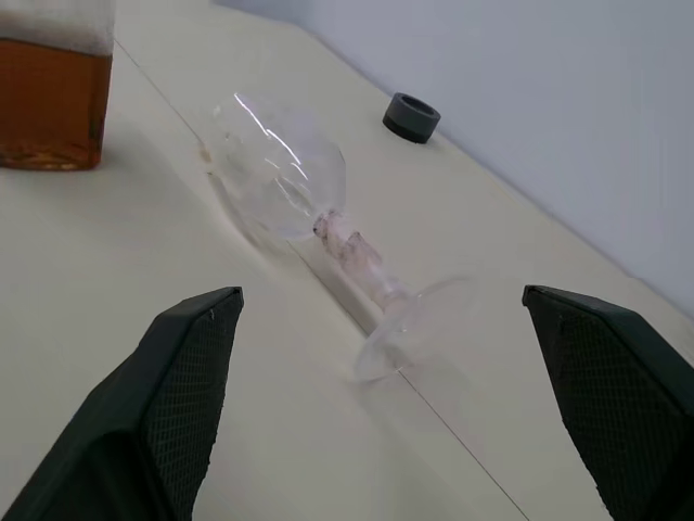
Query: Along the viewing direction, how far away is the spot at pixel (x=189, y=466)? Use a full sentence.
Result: The distance from the camera to the spot at pixel (x=189, y=466) is 6.9 centimeters.
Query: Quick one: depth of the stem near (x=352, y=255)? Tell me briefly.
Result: The stem near (x=352, y=255) is at a depth of 23.3 centimeters.
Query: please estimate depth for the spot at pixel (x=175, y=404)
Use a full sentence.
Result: Judging by eye, the spot at pixel (x=175, y=404) is 6.4 centimeters from the camera.
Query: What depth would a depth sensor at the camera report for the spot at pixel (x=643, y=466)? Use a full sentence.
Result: The spot at pixel (x=643, y=466) has a depth from the camera of 6.4 centimeters.
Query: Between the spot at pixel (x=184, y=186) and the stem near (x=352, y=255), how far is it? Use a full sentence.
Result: The Euclidean distance from the stem near (x=352, y=255) to the spot at pixel (x=184, y=186) measures 11.9 centimeters.
